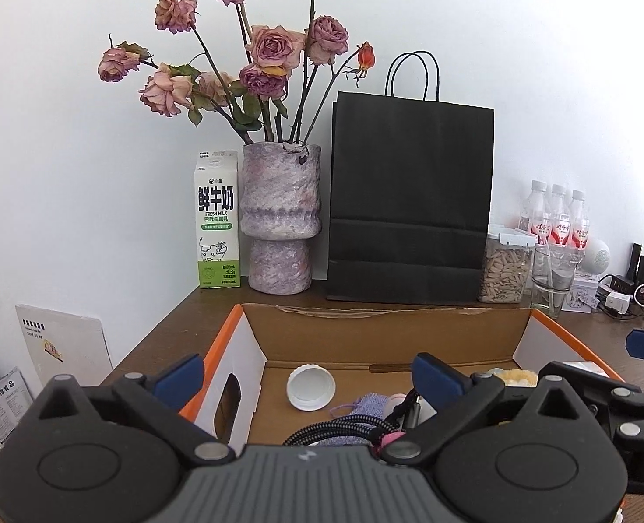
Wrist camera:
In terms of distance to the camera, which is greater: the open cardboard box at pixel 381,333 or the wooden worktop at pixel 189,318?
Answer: The wooden worktop
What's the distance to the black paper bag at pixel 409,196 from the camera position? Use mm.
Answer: Approx. 483 millimeters
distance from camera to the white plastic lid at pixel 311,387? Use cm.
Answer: Approx. 26.9 centimeters
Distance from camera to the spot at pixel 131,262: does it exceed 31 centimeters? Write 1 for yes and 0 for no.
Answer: 1
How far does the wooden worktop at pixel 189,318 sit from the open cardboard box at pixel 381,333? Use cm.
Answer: Approx. 27.5 centimeters
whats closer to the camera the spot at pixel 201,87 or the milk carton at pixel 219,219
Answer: The spot at pixel 201,87
